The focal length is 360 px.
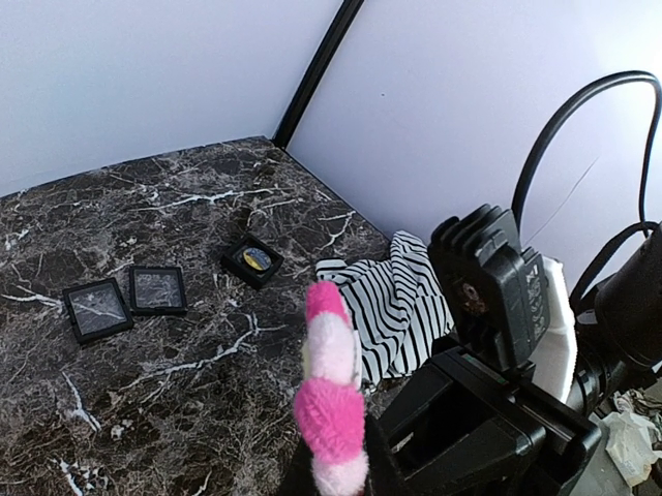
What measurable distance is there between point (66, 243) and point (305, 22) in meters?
0.603

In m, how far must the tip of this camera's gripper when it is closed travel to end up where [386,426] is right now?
0.051

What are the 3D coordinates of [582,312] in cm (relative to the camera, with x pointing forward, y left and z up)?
(18.6, -16.6, -4.3)

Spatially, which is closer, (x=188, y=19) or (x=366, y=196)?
(x=188, y=19)

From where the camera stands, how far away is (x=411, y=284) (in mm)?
557

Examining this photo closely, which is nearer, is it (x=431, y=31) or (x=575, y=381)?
(x=575, y=381)

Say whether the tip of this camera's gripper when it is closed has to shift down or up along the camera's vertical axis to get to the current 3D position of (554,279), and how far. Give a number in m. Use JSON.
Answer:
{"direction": "up", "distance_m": 0.043}

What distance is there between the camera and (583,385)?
0.134 meters

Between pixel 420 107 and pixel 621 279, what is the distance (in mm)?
623

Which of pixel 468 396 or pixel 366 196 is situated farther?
pixel 366 196

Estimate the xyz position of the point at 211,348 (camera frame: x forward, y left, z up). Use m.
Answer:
(0.385, 0.134, -0.119)

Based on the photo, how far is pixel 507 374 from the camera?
134mm

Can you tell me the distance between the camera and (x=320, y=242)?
625 mm

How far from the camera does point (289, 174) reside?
0.743 m

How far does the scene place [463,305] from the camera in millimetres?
117

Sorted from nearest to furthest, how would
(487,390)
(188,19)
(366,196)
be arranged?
1. (487,390)
2. (188,19)
3. (366,196)

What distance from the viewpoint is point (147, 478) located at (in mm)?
248

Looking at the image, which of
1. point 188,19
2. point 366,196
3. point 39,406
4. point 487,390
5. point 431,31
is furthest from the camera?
point 366,196

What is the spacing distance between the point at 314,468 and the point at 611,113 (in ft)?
2.356

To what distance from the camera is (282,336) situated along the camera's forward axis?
44.6 cm

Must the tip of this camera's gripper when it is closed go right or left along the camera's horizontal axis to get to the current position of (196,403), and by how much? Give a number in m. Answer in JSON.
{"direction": "left", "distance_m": 0.139}

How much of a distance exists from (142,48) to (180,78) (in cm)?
10.1

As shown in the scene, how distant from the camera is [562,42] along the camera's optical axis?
0.476 meters

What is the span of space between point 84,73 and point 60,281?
0.282 metres

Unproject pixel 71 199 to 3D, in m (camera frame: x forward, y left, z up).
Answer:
(0.422, 0.372, 0.067)

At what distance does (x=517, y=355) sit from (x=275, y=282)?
42.5 centimetres

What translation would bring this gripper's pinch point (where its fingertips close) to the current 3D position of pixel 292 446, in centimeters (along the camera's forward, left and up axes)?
(24.9, 4.0, -16.3)
